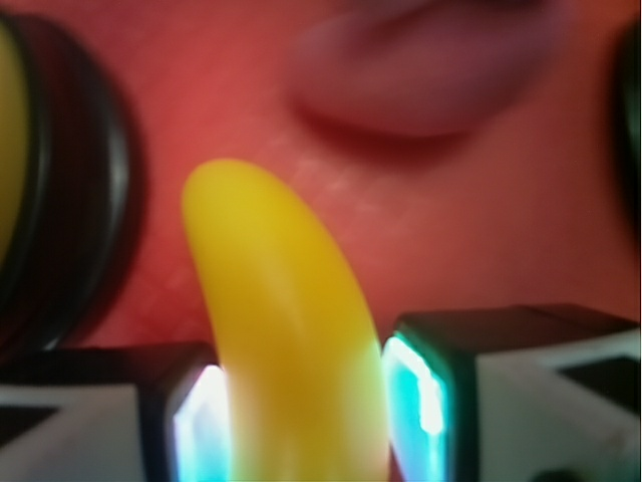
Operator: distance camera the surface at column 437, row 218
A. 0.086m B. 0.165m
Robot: A
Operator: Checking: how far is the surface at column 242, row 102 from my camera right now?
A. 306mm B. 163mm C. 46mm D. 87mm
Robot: D
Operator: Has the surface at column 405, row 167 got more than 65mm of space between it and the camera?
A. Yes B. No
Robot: A
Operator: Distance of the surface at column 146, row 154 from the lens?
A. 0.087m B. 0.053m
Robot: A
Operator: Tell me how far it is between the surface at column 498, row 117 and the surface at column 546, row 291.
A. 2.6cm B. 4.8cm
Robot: B
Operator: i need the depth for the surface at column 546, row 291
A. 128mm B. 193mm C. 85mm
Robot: C
